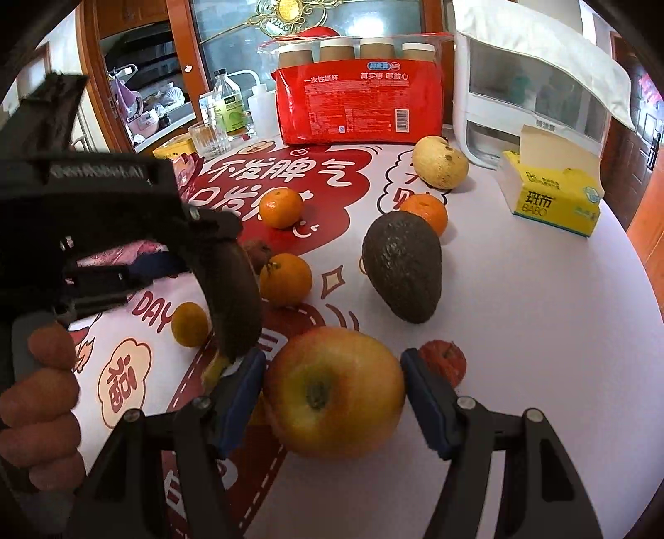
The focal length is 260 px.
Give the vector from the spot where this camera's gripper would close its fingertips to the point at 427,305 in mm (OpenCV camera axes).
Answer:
(56, -24, 16)

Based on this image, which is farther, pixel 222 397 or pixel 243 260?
pixel 243 260

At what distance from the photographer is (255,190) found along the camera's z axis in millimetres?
316

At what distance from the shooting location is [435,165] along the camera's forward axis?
9.40 inches

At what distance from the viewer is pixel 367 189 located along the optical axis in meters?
0.285

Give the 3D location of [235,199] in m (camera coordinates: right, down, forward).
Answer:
(-0.132, -0.116, 0.309)

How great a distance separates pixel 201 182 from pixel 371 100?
1.042 ft

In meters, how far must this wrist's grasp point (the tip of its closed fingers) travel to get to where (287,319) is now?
0.066

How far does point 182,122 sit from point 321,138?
1.466 meters

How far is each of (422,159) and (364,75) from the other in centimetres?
19.0

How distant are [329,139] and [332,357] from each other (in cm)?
39.6

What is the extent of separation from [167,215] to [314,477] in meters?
0.153

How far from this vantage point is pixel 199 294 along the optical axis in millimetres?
210

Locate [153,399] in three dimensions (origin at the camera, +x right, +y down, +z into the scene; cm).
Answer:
(-14.1, 8.9, 14.8)

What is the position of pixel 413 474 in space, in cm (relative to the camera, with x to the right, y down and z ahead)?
(4.5, 10.6, 10.8)

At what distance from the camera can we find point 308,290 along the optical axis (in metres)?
0.182

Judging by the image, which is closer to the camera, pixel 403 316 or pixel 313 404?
pixel 313 404

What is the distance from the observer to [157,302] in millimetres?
210

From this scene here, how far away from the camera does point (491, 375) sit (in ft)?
0.449

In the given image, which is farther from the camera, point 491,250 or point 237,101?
point 237,101

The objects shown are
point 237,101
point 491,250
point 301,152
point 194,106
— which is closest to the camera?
point 491,250

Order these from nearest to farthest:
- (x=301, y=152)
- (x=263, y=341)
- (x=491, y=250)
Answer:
(x=263, y=341) → (x=491, y=250) → (x=301, y=152)

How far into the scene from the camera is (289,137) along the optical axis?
0.390m

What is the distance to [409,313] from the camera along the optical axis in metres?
0.151

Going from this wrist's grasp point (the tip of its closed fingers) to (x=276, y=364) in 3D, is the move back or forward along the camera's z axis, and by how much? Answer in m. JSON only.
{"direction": "back", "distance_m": 0.026}

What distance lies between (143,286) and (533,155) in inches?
15.89

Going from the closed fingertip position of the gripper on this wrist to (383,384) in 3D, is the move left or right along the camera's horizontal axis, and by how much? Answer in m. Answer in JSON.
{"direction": "right", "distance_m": 0.018}
